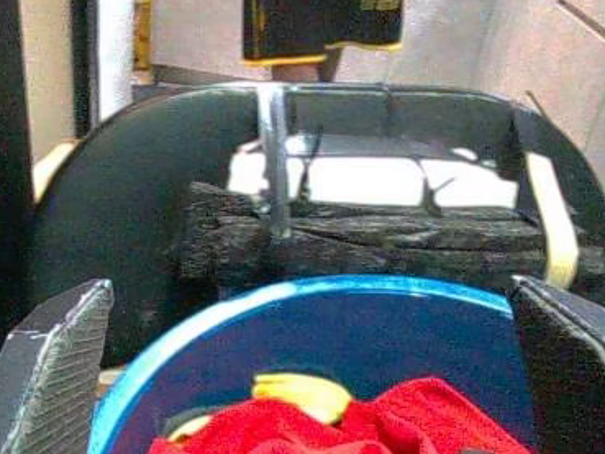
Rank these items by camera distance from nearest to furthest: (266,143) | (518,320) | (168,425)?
(518,320)
(168,425)
(266,143)

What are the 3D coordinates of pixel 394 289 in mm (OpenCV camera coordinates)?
(51, 35, 391)

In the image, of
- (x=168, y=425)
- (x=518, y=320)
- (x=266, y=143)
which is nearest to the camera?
(x=518, y=320)

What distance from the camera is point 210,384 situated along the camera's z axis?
1.171ft

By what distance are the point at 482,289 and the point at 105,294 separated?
1.117ft

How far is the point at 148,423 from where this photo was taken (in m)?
0.315

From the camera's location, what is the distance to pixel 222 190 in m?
0.389

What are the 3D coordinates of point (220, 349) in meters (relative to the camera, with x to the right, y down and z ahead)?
(-0.044, 0.065, 0.355)

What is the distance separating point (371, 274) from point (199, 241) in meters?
0.101

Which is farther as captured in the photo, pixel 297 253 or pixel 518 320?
pixel 297 253

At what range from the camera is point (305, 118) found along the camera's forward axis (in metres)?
0.441

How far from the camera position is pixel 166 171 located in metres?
0.416

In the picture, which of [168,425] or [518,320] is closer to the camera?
[518,320]

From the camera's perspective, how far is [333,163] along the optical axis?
1.375 ft

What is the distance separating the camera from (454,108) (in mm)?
471

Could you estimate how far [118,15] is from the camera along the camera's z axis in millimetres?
1076

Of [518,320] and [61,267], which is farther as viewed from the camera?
[61,267]

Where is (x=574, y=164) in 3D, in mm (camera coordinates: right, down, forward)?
(186, -43, 487)

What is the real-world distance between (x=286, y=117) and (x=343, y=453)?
207 mm

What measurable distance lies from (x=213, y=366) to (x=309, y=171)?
13.0 cm

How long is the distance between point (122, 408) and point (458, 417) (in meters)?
0.208

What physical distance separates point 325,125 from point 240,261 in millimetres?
119

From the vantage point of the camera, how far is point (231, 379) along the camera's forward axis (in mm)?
369
